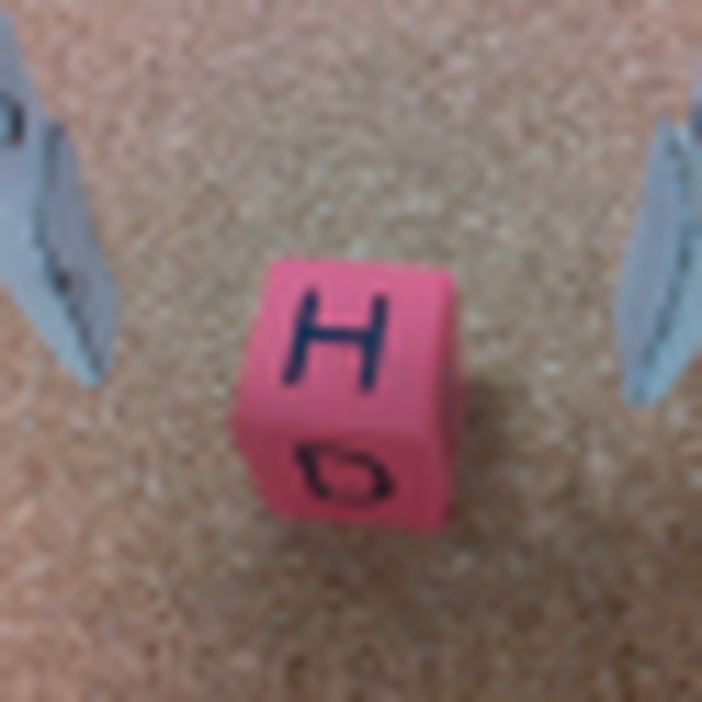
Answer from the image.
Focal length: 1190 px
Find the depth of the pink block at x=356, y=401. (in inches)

Approx. 7.8 in.

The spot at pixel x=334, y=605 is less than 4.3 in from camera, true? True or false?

False.

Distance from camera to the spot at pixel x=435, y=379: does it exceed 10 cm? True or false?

True.

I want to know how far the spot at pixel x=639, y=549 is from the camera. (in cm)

Approx. 22.2 cm.

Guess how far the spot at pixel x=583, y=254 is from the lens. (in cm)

Approx. 26.1 cm.

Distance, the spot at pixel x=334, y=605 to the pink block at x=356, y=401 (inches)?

Approx. 1.8 in.

